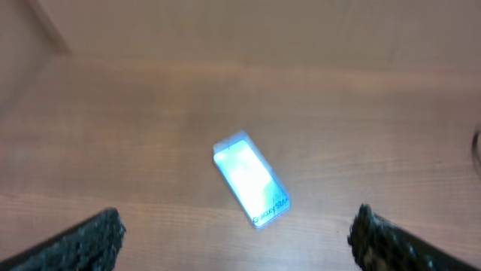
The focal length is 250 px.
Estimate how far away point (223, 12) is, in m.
0.493
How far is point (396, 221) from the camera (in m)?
0.407
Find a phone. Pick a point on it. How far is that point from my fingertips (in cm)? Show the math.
Where the fingertips would meet: at (238, 222), depth ≈ 9.5 cm
Phone: at (251, 178), depth ≈ 44.4 cm
Ahead = object depth - fingertip depth = 44.4 - 9.5 = 34.9 cm
Right of the fingertips ≈ 1.9 cm
Down from the fingertips ≈ 4.2 cm
Total distance = √(ahead² + right² + down²) = √(34.9² + 1.9² + 4.2²) = 35.2 cm
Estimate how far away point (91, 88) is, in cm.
57.4
